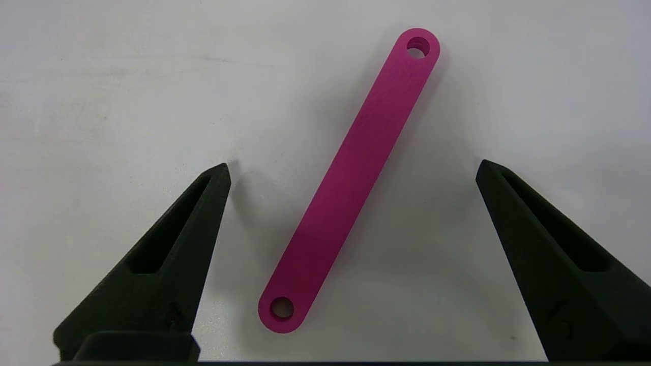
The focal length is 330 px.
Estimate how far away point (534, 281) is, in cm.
9.0
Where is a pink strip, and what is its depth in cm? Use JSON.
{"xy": [317, 240], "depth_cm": 12.2}
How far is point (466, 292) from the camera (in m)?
0.12
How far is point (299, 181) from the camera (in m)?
0.13
